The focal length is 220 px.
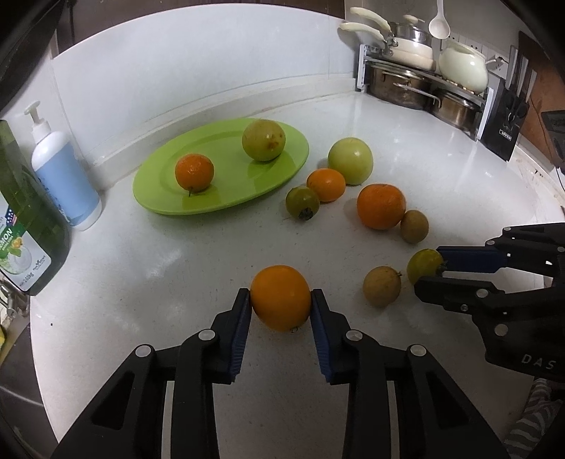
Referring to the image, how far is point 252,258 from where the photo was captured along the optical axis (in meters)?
0.164

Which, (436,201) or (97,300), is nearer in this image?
(97,300)

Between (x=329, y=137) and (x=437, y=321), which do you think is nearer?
(x=437, y=321)

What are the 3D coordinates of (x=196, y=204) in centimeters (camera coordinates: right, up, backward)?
(-7.5, 3.1, -18.2)

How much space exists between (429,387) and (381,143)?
0.327m

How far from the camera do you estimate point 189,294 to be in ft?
0.478

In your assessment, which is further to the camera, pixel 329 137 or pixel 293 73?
pixel 293 73

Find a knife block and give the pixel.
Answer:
(509,120)

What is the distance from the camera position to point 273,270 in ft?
0.374

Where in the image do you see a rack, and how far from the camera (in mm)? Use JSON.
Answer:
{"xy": [364, 64], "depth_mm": 454}

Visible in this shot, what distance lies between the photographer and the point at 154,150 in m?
0.287

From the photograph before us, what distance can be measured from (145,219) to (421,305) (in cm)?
26.8

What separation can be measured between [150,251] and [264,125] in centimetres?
17.3

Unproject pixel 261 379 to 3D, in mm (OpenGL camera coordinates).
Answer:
(-11, -82, -108)

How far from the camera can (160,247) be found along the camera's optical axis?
0.175 m

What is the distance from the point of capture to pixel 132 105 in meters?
0.224

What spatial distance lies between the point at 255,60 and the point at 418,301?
459 mm

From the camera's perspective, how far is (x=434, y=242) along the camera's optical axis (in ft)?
0.535

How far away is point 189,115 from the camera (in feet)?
0.972
